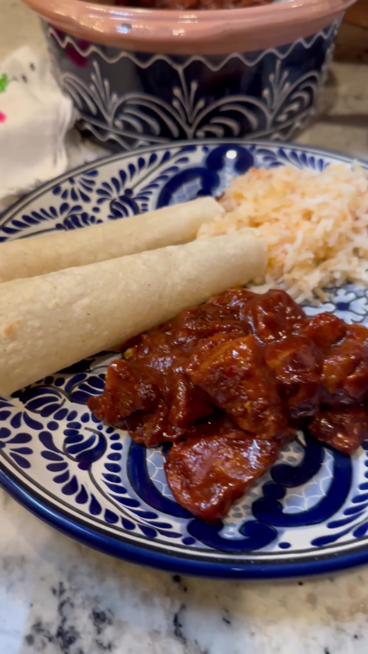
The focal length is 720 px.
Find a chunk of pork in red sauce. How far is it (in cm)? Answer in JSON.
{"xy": [216, 470], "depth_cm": 30.8}
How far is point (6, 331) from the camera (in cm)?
33.5
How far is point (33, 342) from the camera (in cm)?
34.2
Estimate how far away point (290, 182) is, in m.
0.436
